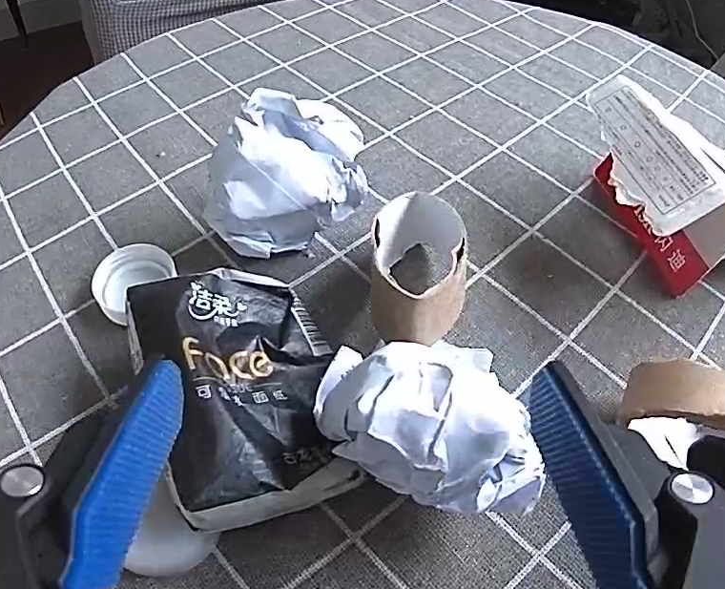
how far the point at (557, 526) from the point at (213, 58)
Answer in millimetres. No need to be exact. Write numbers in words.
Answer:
two hundred eighty-five millimetres
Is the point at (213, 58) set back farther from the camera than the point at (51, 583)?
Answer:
yep
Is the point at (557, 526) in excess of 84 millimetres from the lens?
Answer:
yep
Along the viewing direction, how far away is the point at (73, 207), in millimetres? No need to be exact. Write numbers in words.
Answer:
two hundred twenty-nine millimetres
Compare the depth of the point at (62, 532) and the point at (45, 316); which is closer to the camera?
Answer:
the point at (62, 532)
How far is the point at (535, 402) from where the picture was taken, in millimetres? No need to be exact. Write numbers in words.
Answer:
one hundred sixteen millimetres
